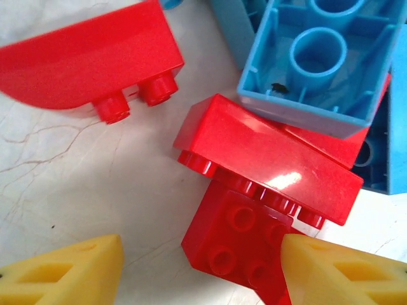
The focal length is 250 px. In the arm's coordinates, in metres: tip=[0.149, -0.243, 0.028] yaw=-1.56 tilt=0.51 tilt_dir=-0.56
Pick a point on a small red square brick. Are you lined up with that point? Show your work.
Small red square brick: at (238, 244)
Going straight down, the gripper lands at: (201, 247)
Gap right in the image ≈ 0.012 m
Gap up in the image ≈ 0.002 m
Image right, in the arm's axes = (cos(yaw), sin(yaw)) = (cos(-1.56), sin(-1.56)) = (0.011, -1.000)
Image up, in the arm's axes = (-sin(yaw), cos(yaw)) = (1.000, 0.011)
Move = gap right * image right + gap up * image up = 0.012 * (0.011, -1.000) + 0.002 * (1.000, 0.011) = (0.002, -0.012) m
Target = tip + move = (0.149, -0.243) + (0.002, -0.012) = (0.151, -0.255) m
Length of the move = sqrt(0.002^2 + (-0.012)^2) = 0.012 m
Lined up (within 0.02 m)? 0.012 < 0.02, so yes
